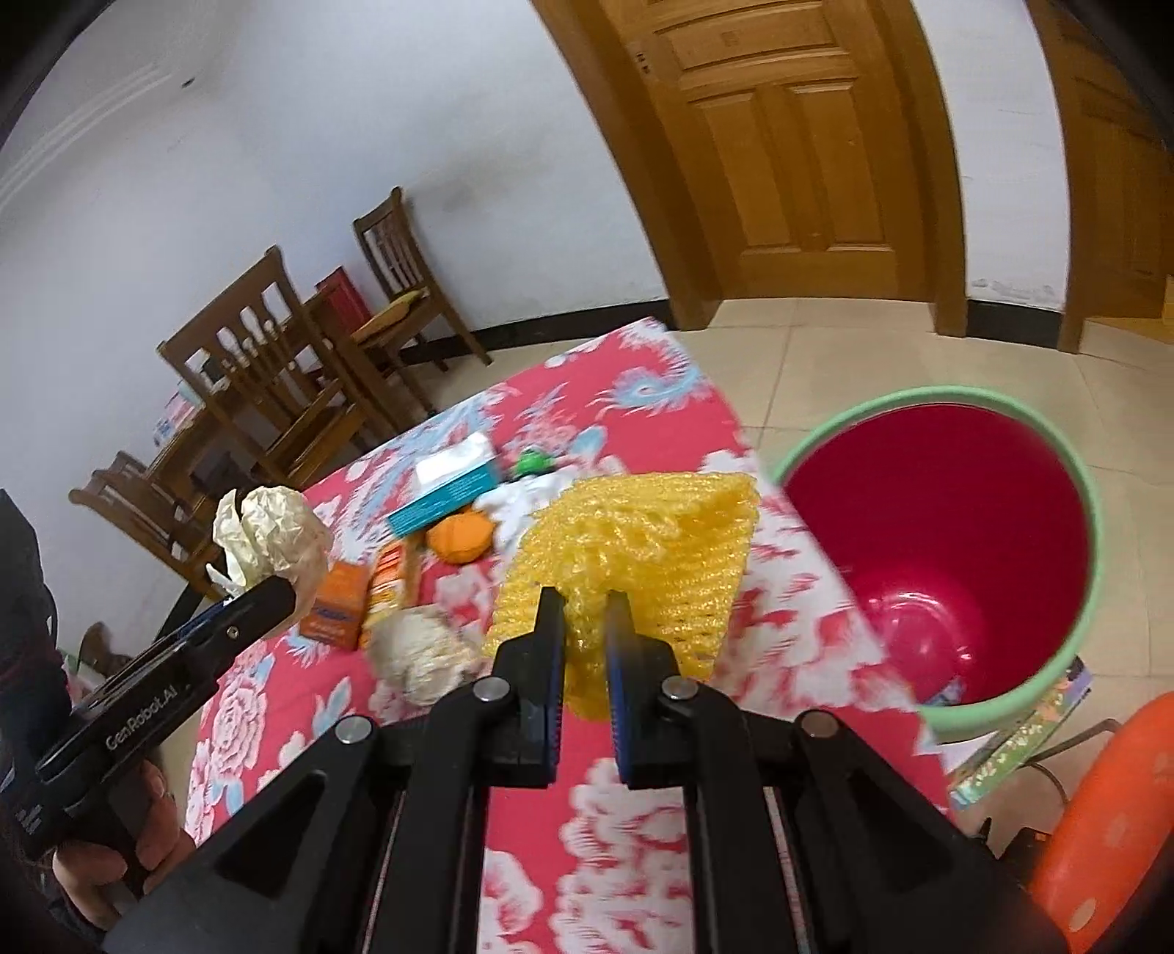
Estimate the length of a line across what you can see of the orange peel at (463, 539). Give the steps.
Physical span: about 3.6 cm
Edge pixels: (450, 515), (475, 561)
Apparent span = sqrt((475 - 450)^2 + (561 - 515)^2) = 52 px
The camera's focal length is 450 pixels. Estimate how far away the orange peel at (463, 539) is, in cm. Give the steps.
Distance from the camera = focal length * physical span / apparent span = 450 * 3.6 / 52 = 31.2 cm
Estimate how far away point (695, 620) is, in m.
0.122
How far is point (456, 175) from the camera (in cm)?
137.4
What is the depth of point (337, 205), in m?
1.683
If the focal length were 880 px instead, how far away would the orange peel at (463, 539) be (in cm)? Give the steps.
Distance from the camera = focal length * physical span / apparent span = 880 * 3.6 / 52 = 60.9 cm
